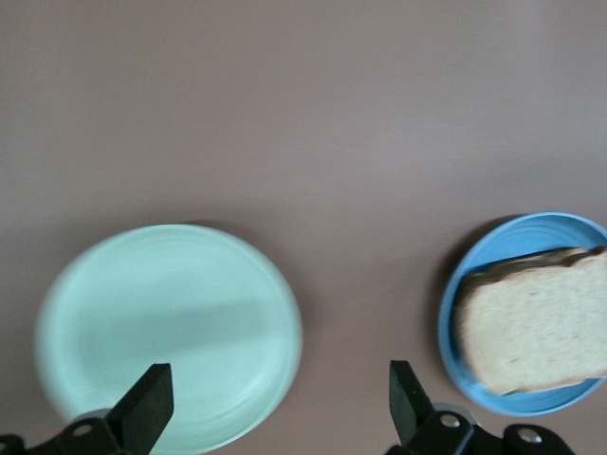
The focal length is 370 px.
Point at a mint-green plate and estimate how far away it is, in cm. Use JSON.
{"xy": [166, 332], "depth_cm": 31.9}
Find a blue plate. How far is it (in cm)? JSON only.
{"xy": [450, 352], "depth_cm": 34.3}
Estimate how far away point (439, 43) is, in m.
0.322
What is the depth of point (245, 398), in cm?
33.0
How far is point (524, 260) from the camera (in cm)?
34.7
